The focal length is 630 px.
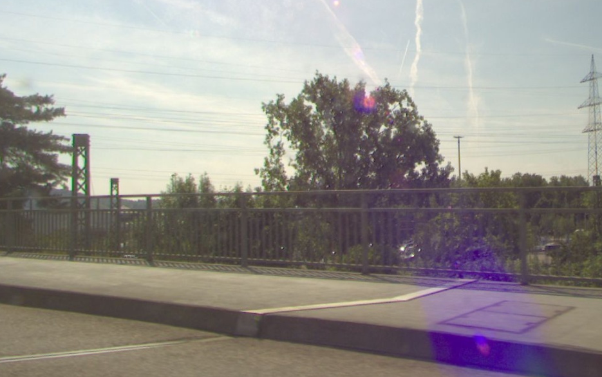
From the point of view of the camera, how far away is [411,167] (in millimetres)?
60156

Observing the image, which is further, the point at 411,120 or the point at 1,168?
the point at 411,120

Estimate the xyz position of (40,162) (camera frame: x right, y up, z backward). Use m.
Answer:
(-14.70, 1.50, -39.75)

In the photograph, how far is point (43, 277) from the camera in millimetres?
10086

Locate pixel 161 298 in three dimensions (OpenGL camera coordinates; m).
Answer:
(-1.54, -1.19, -7.60)

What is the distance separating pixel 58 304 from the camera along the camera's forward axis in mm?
8780

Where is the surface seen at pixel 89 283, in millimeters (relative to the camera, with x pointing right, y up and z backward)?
(-2760, -1219, -9125)

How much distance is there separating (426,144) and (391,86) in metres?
6.37

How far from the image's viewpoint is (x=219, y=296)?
7559 mm

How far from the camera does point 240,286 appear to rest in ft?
27.5

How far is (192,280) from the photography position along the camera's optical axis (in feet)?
30.4

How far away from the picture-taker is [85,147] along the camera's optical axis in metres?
18.2

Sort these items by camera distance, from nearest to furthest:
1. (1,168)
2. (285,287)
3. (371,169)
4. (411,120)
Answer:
(285,287), (1,168), (371,169), (411,120)

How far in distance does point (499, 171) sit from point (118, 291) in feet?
169

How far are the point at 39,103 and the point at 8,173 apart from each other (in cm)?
630

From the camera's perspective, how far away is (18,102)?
131 ft

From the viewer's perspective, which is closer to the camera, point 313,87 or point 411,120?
point 313,87

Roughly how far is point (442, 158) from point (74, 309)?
46.0m

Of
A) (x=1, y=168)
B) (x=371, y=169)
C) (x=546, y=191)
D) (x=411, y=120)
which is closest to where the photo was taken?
(x=546, y=191)

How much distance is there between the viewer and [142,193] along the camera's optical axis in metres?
12.8

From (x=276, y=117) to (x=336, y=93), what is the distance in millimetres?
7246

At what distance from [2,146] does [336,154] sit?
82.3ft

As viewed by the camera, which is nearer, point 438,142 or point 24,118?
point 24,118
